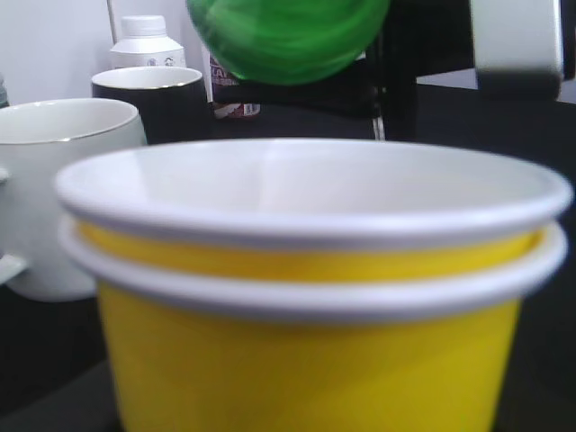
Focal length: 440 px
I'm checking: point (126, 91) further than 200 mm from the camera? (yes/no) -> Yes.
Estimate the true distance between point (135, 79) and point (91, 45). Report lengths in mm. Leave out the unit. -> 141
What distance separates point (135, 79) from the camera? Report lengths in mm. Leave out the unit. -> 320
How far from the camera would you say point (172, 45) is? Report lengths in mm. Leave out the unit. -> 403
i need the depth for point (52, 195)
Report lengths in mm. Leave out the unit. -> 196
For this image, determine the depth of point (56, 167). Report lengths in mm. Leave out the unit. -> 194
